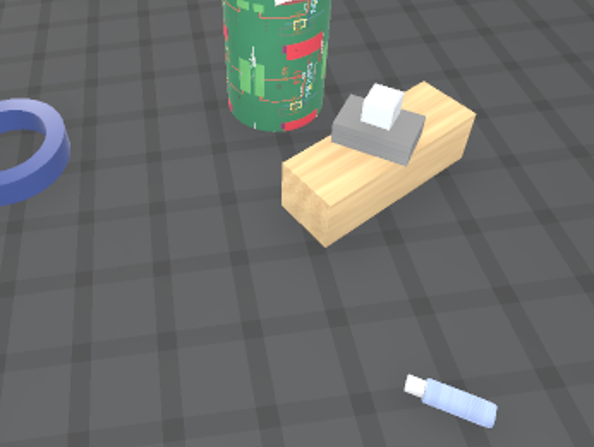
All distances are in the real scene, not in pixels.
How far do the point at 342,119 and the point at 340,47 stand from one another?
193 millimetres

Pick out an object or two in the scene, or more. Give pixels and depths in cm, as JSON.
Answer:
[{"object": "plug", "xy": [452, 401], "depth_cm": 37.7}, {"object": "block", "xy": [376, 136], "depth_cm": 42.7}, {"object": "jar", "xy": [277, 26], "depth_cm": 42.9}]

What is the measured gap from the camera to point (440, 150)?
0.474m

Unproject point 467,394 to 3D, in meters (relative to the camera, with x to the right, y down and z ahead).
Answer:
(0.096, 0.096, 0.381)

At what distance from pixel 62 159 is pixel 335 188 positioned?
231 millimetres

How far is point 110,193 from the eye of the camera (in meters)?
0.472

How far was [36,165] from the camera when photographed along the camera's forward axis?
455 mm

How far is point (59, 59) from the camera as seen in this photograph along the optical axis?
22.77 inches

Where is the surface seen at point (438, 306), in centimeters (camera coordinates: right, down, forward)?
(9.1, 5.3, 42.7)

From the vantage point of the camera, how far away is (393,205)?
18.82 inches

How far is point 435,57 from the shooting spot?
0.593 m

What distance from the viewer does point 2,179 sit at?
44.5 cm

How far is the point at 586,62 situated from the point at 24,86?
0.536 m

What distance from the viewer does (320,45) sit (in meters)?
0.465
